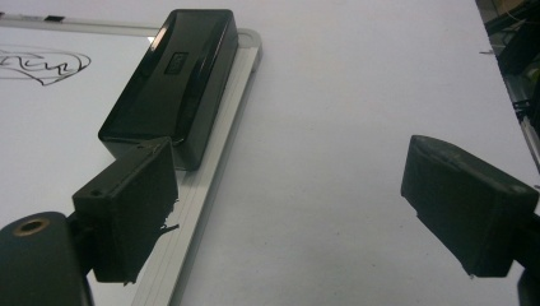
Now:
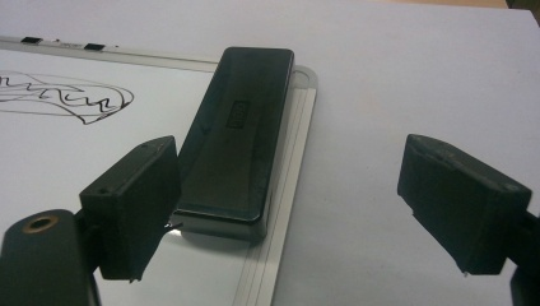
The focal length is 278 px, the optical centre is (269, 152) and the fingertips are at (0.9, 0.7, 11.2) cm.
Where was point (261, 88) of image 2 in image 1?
[199, 42]
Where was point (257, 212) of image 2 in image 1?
[182, 136]
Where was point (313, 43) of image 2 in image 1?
[262, 11]
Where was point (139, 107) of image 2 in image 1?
[95, 70]
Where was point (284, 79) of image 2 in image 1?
[221, 33]
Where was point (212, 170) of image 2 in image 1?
[146, 107]
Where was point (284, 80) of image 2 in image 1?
[220, 34]
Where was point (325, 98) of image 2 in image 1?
[268, 59]
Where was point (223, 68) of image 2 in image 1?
[166, 28]
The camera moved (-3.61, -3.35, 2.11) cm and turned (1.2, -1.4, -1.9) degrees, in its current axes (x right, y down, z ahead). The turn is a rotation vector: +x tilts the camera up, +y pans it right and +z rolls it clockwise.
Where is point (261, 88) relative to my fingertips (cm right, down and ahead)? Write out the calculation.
In image 1: (199, 42)
Lens distortion: small
With the camera's turn undone = (199, 42) rotated by (-1.2, 1.4, 1.9) degrees = (210, 47)
Parallax in x = 210 − 261 = -51 px
Pixels from centre = 210 − 269 = -59 px
Depth = (focal length × move right − pixels from centre × move ahead) / parallax = (278 × (-3.61) − (-59) × 2.11) / (-51) = (-1003.58 − (-124.49)) / (-51) = -879.09 / (-51) = 17.2 cm
Right of the camera = (x − centre x) × depth / focal length = (261 − 269) × 17.2 / 278 = -0.5 cm
Down from the camera = (y − centre y) × depth / focal length = (88 − 152) × 17.2 / 278 = -4.0 cm
From the fingertips = (right, down, depth) − fingertips = (-0.5, -4.0, 17.2) − (0.9, 0.7, 11.2) = (-1.4, -4.7, 6.0) cm
Between the fingers? no
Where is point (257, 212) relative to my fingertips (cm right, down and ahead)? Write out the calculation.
In image 1: (182, 136)
Lens distortion: small
With the camera's turn undone = (182, 136) rotated by (-1.2, 1.4, 1.9) degrees = (190, 139)
Parallax in y = 139 − 212 = -73 px
Pixels from centre = 139 − 152 = -13 px
Depth = (focal length × move down − pixels from centre × move ahead) / parallax = (278 × (-3.35) − (-13) × 2.11) / (-73) = (-931.3 − (-27.43)) / (-73) = -903.87 / (-73) = 12.4 cm
Right of the camera = (x − centre x) × depth / focal length = (257 − 269) × 12.4 / 278 = -0.5 cm
Down from the camera = (y − centre y) × depth / focal length = (212 − 152) × 12.4 / 278 = 2.7 cm
From the fingertips = (right, down, depth) − fingertips = (-0.5, 2.7, 12.4) − (0.9, 0.7, 11.2) = (-1.4, 2.0, 1.2) cm
Between the fingers? no
